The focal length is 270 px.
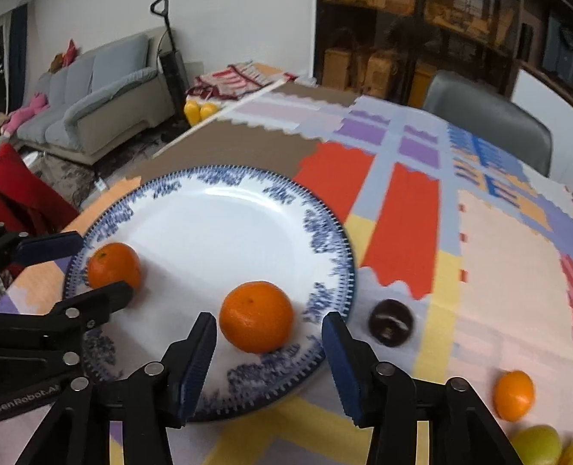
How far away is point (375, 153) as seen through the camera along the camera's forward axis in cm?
31.1

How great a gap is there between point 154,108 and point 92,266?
1.982 meters

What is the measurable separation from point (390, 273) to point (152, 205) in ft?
0.688

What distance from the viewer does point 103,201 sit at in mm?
230

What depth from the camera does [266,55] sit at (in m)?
1.353

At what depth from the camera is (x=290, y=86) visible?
1.638 ft

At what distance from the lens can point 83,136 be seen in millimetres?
1184

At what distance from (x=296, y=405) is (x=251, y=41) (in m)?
1.755

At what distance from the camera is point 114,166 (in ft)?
5.162

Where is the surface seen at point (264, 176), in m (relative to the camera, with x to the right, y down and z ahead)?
(-0.020, -0.052, 0.241)

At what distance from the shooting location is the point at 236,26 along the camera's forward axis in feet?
4.131

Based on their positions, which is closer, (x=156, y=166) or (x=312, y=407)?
(x=312, y=407)

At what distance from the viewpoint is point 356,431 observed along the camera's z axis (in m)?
0.113

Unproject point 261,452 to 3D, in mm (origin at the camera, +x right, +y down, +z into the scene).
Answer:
(-11, 116, 104)

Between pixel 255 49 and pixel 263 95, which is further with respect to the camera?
pixel 255 49

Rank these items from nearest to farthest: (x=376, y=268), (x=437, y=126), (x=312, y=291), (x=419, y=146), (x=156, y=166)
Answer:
1. (x=312, y=291)
2. (x=376, y=268)
3. (x=156, y=166)
4. (x=419, y=146)
5. (x=437, y=126)

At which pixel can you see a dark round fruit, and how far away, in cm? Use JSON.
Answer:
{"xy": [391, 322], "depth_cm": 13.9}

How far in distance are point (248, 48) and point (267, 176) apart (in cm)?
158.0
